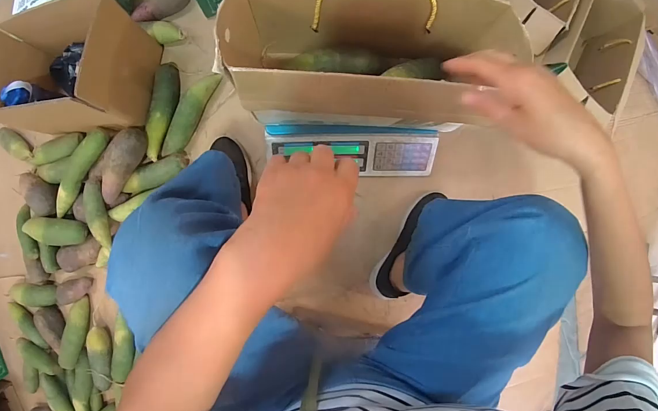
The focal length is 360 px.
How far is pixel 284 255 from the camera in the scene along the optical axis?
23.3cm

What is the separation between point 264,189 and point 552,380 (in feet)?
3.18

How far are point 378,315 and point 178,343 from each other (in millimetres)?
585

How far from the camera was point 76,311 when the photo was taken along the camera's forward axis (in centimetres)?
67.2

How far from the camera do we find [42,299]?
0.63 meters

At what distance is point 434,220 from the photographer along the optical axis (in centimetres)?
53.4

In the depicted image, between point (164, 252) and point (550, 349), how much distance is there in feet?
3.08

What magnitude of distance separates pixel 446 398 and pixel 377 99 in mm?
375

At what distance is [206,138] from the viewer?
72.6cm

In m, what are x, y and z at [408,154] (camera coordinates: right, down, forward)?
(0.154, -0.100, 0.677)

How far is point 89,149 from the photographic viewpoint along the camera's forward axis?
24.30 inches

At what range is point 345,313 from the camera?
74.7 centimetres

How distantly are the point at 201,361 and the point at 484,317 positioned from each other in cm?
27.7

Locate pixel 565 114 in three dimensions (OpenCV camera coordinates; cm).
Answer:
(17.6, -6.9, 21.6)

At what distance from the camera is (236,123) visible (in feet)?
2.39

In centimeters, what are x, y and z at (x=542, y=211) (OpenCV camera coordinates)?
(21.2, 0.5, 30.9)

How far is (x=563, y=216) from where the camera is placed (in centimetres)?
29.9

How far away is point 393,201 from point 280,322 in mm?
422
